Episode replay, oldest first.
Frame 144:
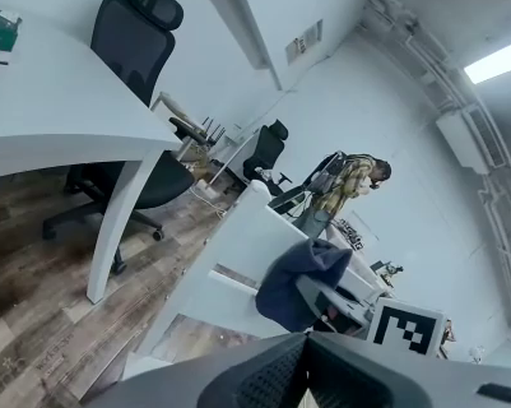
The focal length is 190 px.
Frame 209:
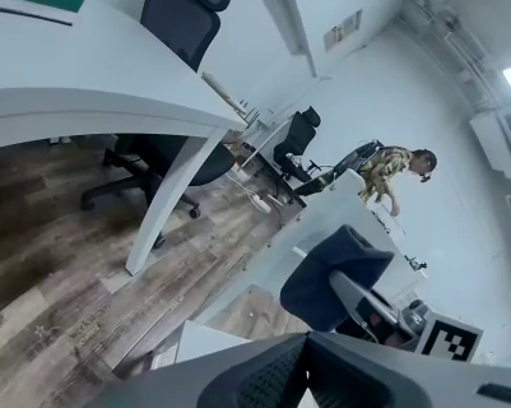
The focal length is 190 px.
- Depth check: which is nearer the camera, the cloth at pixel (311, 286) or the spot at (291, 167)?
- The cloth at pixel (311, 286).
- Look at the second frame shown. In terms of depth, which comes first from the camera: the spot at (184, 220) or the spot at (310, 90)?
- The spot at (184, 220).
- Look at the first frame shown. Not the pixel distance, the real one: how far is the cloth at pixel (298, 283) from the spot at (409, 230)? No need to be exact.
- 10 feet.
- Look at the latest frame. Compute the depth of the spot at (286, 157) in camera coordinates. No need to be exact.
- 8 feet.
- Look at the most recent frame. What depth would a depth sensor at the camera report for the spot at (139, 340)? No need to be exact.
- 2 feet.
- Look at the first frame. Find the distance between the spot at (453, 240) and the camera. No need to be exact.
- 7 feet.
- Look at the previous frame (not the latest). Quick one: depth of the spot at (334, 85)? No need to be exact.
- 8 feet.
